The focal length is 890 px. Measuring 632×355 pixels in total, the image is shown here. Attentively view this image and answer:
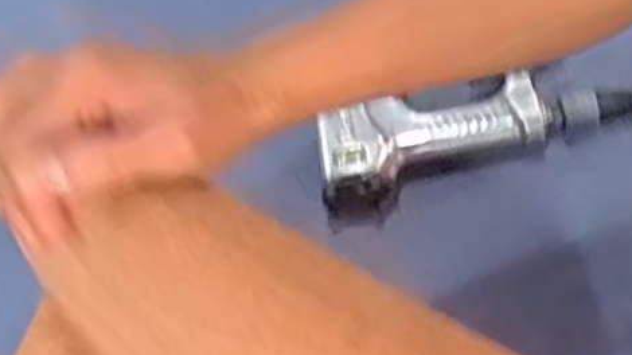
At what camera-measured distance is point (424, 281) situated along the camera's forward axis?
2.160 ft

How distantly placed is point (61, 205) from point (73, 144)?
0.027 m

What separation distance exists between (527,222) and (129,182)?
361mm

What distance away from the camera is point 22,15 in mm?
924

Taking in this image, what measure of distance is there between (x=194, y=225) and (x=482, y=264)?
0.336m

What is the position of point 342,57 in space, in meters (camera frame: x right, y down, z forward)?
(0.013, -0.057, 0.424)

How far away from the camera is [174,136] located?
1.300 ft

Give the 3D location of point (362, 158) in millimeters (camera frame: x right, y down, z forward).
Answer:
(35, -14, 653)

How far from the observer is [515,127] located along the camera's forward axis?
666 millimetres

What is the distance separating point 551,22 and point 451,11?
4.9cm

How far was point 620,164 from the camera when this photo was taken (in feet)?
2.152

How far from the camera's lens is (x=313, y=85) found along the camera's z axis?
1.392ft

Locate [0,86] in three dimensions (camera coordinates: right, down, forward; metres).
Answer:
(-0.135, -0.041, 0.424)

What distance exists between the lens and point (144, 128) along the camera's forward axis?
392 millimetres

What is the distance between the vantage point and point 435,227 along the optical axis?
67.3 cm

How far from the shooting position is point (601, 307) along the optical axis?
2.034 ft

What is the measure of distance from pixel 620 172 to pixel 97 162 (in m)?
0.416

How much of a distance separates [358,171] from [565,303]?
0.177 metres
